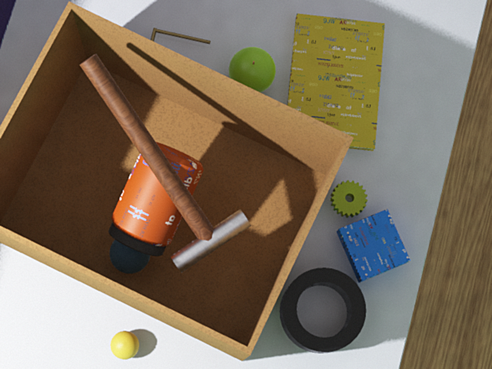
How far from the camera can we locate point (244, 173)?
1564 millimetres

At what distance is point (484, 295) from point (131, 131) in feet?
3.598

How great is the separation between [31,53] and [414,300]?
662 millimetres

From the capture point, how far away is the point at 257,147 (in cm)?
157.3

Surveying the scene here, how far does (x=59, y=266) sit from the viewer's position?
1399 millimetres

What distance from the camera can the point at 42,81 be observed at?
4.602 ft

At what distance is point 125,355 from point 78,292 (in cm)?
11.8

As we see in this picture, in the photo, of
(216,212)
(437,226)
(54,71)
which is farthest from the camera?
(437,226)

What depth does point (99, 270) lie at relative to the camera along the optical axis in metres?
1.527

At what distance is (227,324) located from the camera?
1521mm

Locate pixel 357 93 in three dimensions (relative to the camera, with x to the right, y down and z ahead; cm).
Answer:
(16.4, -13.3, 158.5)

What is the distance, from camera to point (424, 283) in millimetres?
2213

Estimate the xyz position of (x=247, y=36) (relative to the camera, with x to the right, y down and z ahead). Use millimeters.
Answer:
(3, -220, 1608)

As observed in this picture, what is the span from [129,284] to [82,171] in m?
0.177

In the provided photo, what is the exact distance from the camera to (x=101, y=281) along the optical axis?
1308 mm

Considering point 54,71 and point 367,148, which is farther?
point 367,148

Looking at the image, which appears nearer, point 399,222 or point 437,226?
point 399,222
